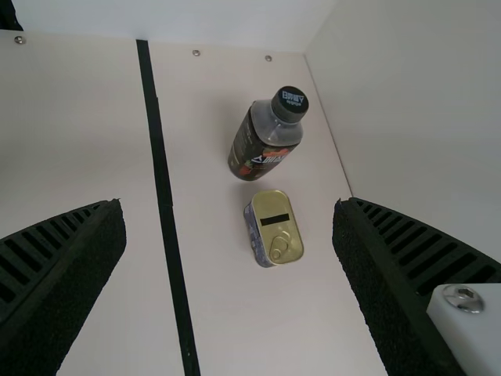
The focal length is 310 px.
Operator: Is the tin's width under 6 in?
A: Yes
B: No
Robot: A
